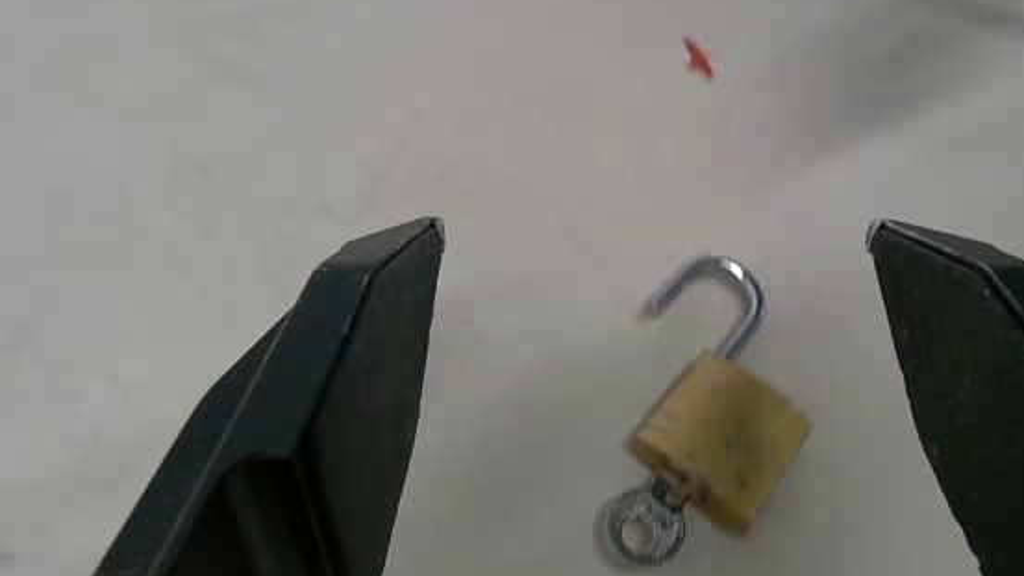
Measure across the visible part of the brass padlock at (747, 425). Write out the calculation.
Real size ≈ 2.7 cm
Opposite edges: (656, 406), (807, 438)
Size in pixels = √((807 − 656)² + (438 − 406)²) = 154 px
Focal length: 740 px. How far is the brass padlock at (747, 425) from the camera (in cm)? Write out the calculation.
Depth = focal length × real size / size in pixels = 740 × 2.7 / 154 = 13.0 cm
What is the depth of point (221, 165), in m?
0.14
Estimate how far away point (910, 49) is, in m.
0.21
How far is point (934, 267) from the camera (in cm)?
8.6
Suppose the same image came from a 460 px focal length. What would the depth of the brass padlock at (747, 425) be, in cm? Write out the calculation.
Depth = focal length × real size / size in pixels = 460 × 2.7 / 154 = 8.1 cm
